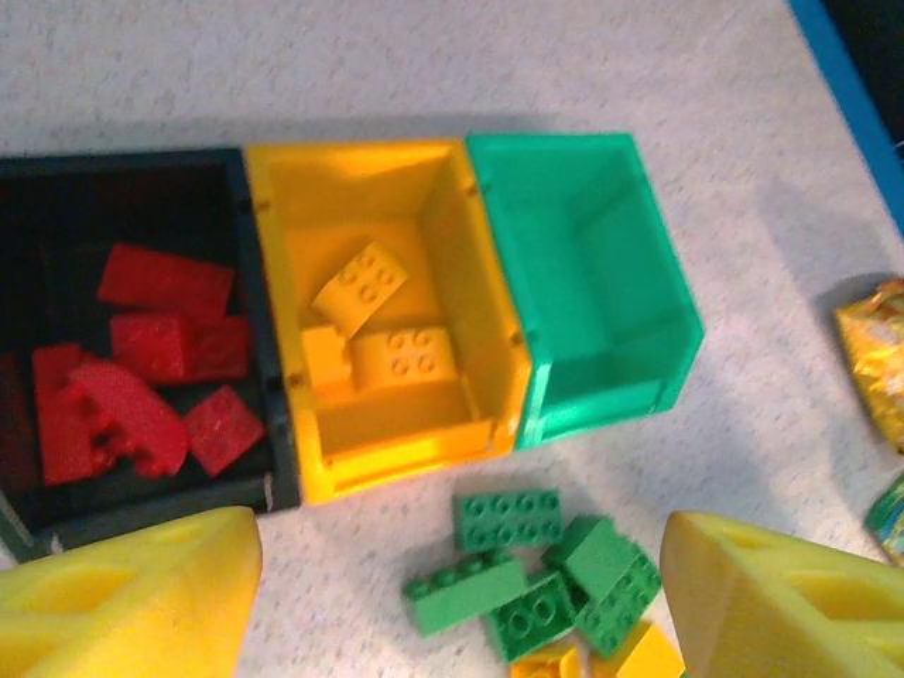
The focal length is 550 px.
Along the horizontal axis of the image, is the yellow container at x=382, y=219 left or right of the small black open-top plastic bin at x=180, y=204?
[A] left [B] right
[B] right
Which side is the yellow container at x=382, y=219 on compared to the red lego at x=223, y=430 in the image, right or left?
[A] left [B] right
[B] right
Considering only the image's vertical axis, to reach the small black open-top plastic bin at x=180, y=204, which way does the red lego at x=223, y=430 need to move?
[A] up [B] down
[A] up
is the red lego at x=223, y=430 down or up from the yellow container at x=382, y=219 in the photo? select one
[A] down [B] up
[A] down
If the gripper were moved 70 centimetres forward, would its fingertips pass beyond the yellow container at x=382, y=219?
[A] Yes [B] No
[A] Yes
